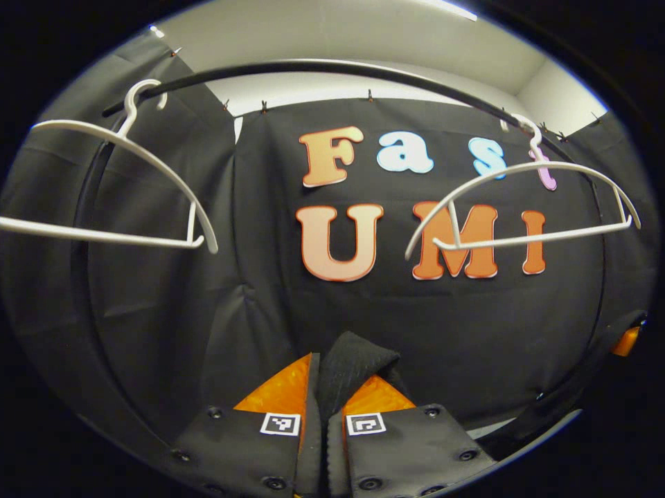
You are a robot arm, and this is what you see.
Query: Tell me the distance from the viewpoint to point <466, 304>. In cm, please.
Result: It's roughly 67 cm from the lens.
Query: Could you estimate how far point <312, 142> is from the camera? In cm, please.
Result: Close to 88 cm.
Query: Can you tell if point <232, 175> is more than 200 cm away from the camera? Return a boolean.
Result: false
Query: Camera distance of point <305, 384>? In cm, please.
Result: 10 cm, roughly.
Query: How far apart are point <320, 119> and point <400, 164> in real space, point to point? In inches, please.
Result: My estimate is 18 in.
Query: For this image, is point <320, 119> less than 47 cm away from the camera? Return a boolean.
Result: false
